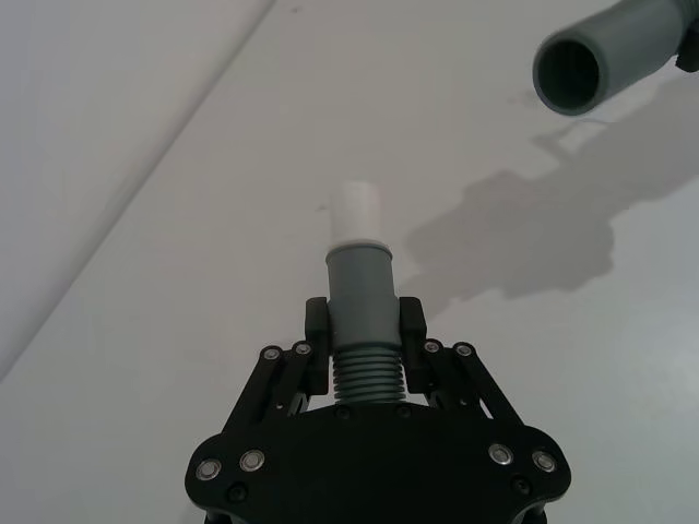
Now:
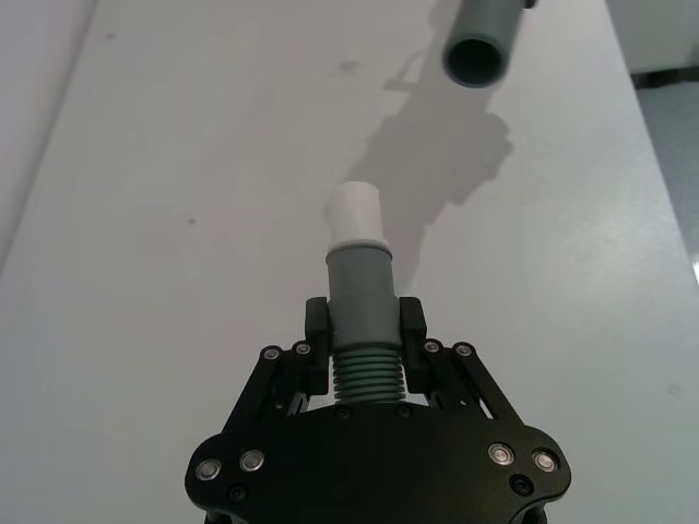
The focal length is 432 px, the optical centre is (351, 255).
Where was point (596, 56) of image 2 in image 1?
out of view
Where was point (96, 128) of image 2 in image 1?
[259, 68]
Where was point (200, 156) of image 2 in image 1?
[351, 121]
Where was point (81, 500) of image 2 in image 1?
[139, 432]
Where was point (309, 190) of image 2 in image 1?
[458, 189]
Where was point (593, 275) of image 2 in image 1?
out of view
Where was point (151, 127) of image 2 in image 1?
[310, 80]
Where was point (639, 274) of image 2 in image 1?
out of view
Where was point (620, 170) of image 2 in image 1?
out of view
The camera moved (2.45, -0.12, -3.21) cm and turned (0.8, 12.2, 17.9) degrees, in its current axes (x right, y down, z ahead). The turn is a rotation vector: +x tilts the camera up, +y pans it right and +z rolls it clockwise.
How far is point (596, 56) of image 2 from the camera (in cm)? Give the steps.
Same point in image 1: out of view, so can't triangulate
Estimated depth: about 36.7 cm
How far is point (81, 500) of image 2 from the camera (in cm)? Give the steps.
Same point in image 1: (139, 432)
Lens distortion: small
Without the rotation = (139, 432) rotated by (-0.8, -12.2, -17.9) degrees = (88, 542)
Disparity in y = 542 - 500 = 42 px
Pixels from centre = 542 - 255 = 287 px
Depth = (focal length * move down - pixels from centre * move ahead) / disparity = (432 * (-0.12) - 287 * (-3.21)) / 42 = (-51.84 - (-921.27)) / 42 = 869.43 / 42 = 20.7 cm
